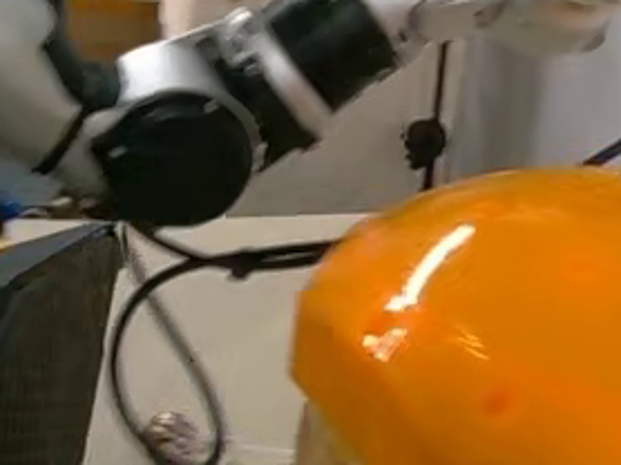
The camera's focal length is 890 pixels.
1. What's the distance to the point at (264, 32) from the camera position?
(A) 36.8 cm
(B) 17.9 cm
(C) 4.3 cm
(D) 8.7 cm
A
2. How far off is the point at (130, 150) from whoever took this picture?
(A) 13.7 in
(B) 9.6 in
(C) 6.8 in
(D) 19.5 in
A
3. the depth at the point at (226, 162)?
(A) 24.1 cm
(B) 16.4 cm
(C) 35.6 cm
C
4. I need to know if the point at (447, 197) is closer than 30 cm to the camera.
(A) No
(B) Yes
B
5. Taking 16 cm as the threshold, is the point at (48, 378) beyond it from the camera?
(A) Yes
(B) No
B
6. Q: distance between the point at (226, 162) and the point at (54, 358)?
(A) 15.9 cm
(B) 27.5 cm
B
